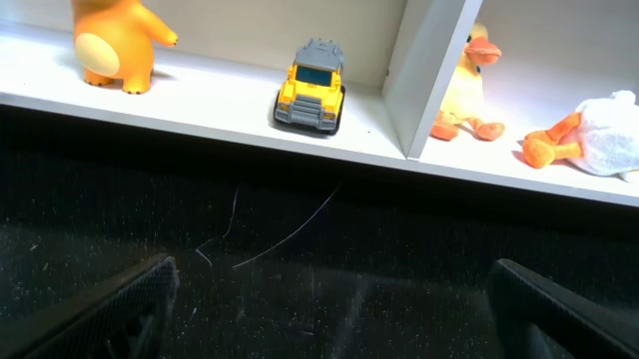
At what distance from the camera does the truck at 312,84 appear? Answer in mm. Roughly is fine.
288
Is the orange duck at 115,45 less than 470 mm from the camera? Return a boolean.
True
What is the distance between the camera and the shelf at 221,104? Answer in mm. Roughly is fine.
330
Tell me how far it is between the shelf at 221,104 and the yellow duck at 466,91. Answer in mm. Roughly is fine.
263
